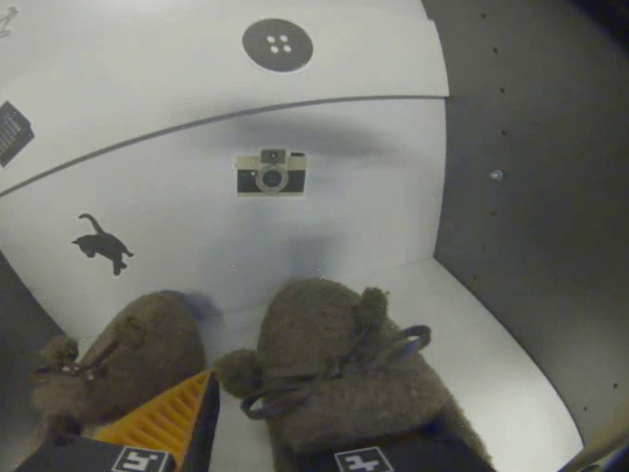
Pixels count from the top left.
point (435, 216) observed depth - 10 inches
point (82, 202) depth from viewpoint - 6 inches
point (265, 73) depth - 6 inches
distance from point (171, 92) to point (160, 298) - 6 inches
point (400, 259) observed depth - 10 inches
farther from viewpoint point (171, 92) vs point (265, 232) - Point (265, 232)
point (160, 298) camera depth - 7 inches
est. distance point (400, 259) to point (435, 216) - 2 inches
